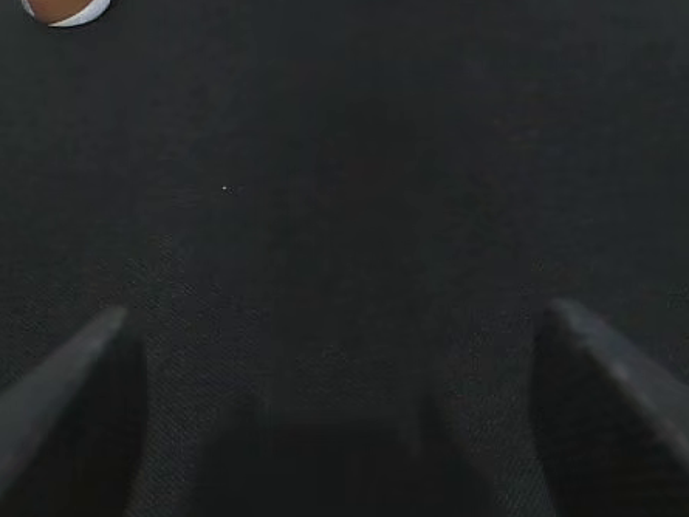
Say the depth of the surface at x=17, y=256.
[1] 0.180 metres [2] 0.295 metres [3] 0.486 metres [4] 0.109 metres
2
How far from the surface at x=294, y=112 is the surface at x=367, y=506?
[1] 0.085 metres [2] 0.043 metres [3] 0.022 metres [4] 0.167 metres
4
Quick one: the surface at x=294, y=112 nearer the lens than the surface at x=457, y=514?
[1] Yes [2] No
2
